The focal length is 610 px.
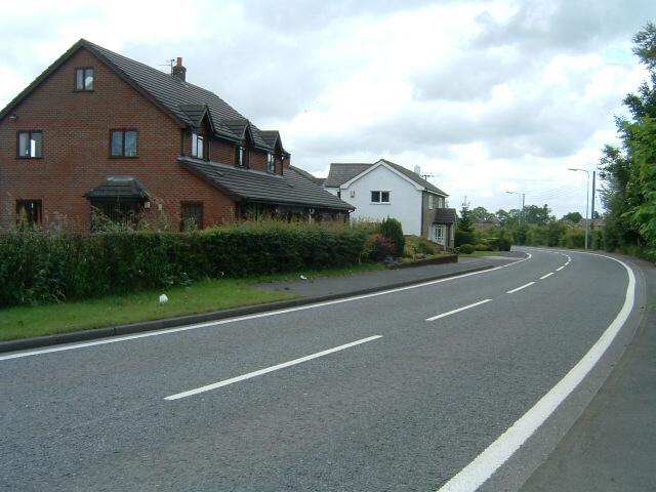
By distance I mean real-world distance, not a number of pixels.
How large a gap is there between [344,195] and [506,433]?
52.0 metres

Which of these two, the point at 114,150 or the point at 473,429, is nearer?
the point at 473,429

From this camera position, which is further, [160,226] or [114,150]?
[114,150]

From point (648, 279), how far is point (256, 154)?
1961 cm

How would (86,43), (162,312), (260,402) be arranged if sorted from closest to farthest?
(260,402) < (162,312) < (86,43)

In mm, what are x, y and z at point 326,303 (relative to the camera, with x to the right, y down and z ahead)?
(-38, 1431, 15117)

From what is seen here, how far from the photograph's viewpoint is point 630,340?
10.3 metres

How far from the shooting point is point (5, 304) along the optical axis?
12531mm

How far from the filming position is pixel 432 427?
5562mm

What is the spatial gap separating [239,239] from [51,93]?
15008mm

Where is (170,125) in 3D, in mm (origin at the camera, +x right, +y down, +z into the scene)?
(-6731, -5153, 26172)

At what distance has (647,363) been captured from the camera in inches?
332

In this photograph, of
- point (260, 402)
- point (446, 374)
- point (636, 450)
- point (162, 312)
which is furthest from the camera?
point (162, 312)

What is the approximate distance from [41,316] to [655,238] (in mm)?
10814

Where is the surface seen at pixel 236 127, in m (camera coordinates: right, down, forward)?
(-4.55, -5.87, 30.33)

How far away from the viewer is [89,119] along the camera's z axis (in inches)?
1064

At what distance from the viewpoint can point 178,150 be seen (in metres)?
26.0

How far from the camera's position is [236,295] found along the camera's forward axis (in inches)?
574

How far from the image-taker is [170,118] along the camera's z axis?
85.7 feet

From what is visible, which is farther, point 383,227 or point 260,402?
point 383,227

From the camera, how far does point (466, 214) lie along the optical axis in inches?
2741

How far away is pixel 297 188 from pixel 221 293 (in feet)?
65.0

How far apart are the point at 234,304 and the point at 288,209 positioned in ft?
55.8
